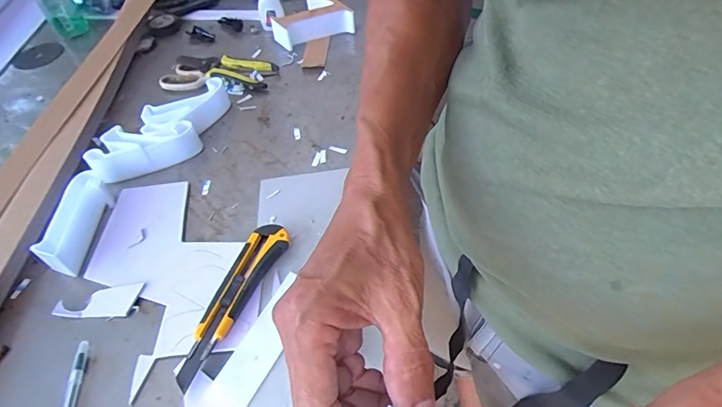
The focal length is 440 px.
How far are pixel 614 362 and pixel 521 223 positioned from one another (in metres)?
0.13

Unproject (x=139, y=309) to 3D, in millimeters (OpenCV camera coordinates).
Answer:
(-227, 109, 452)

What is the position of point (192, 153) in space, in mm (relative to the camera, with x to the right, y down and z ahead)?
(-232, -68, 606)

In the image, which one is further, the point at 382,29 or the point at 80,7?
the point at 80,7

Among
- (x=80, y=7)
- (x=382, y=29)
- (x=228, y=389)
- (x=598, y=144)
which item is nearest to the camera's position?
(x=598, y=144)

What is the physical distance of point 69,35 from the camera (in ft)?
2.82

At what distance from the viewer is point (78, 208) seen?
51.5cm

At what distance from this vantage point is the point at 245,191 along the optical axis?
55.5cm

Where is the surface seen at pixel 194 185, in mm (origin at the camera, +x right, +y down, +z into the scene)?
(-214, -23, 568)

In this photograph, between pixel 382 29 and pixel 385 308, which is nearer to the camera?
pixel 385 308

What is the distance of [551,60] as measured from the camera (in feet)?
0.80

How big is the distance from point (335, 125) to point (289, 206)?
0.526 feet

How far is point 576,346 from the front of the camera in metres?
0.30

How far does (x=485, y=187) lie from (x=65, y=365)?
0.43 metres

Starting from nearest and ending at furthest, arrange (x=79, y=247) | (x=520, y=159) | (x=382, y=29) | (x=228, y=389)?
(x=520, y=159) < (x=382, y=29) < (x=228, y=389) < (x=79, y=247)

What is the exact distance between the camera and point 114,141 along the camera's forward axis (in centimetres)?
58.0

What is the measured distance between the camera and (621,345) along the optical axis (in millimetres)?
283

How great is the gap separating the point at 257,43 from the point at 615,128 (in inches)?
28.32

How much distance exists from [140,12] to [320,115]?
18.13 inches

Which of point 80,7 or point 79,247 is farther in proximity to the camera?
point 80,7

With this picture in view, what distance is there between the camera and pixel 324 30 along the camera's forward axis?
2.562 feet

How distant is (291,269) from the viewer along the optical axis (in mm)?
461

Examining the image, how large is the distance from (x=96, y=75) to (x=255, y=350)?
1.808ft
